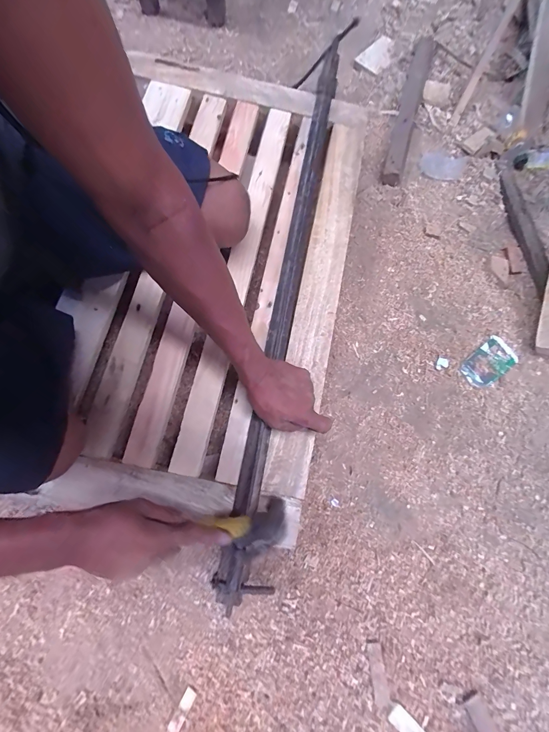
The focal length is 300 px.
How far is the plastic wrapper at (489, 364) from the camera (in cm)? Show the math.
Edge pixels: (468, 383), (509, 346)
Actual size ≈ 12.0 cm
Size in pixels = √((509 - 468)² + (383 - 346)²) = 55 px
Distance = focal length × actual size / size in pixels = 300 × 12.0 / 55 = 65.5 cm
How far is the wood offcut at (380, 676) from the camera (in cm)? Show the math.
Edge pixels: (372, 640), (384, 711)
Actual size ≈ 11.2 cm
Size in pixels = √((384 - 372)² + (711 - 640)²) = 72 px
Distance = focal length × actual size / size in pixels = 300 × 11.2 / 72 = 46.7 cm
